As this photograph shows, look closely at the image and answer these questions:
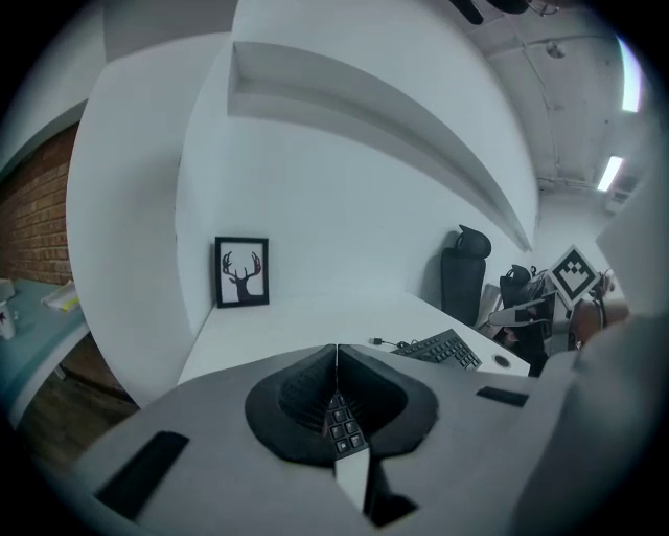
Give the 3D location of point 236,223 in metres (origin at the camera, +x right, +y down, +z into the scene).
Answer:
(-0.285, -0.127, 0.404)

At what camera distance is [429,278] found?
80.8 cm

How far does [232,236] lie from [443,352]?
2.063 ft

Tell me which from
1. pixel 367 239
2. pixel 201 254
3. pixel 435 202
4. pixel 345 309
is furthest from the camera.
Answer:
pixel 435 202

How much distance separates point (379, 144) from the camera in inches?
19.58

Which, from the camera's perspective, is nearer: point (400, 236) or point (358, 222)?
point (358, 222)

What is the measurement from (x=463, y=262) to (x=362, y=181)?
0.72 meters

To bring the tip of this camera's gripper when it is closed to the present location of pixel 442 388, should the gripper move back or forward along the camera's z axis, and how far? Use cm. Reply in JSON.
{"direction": "back", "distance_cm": 6.1}

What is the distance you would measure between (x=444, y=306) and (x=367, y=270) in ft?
1.63

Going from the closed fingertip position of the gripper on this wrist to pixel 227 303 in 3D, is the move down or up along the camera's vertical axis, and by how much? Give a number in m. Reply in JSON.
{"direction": "down", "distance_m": 0.048}

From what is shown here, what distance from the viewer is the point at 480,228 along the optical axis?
3.121ft

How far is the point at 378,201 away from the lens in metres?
0.56

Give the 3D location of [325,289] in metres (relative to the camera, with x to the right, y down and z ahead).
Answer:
(-0.037, 0.081, 0.574)

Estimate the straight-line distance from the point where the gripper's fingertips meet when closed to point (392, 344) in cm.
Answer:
31.2

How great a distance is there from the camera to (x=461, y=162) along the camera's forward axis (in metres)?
0.62

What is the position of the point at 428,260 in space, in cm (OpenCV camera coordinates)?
(48.6, -3.8, 76.3)

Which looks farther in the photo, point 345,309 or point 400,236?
point 400,236

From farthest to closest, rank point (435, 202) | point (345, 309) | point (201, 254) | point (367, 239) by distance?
point (435, 202)
point (367, 239)
point (345, 309)
point (201, 254)

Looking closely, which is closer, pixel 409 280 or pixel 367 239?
pixel 367 239

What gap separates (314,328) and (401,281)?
1.672ft

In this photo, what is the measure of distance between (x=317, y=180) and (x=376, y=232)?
0.959 ft

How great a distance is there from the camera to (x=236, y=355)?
25.3 centimetres

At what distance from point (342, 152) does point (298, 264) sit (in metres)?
0.40

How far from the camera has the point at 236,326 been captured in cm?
33.4

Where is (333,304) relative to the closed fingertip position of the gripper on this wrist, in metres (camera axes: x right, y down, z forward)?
(-0.014, 0.071, 0.417)

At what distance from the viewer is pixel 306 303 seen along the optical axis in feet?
1.66

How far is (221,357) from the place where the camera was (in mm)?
237
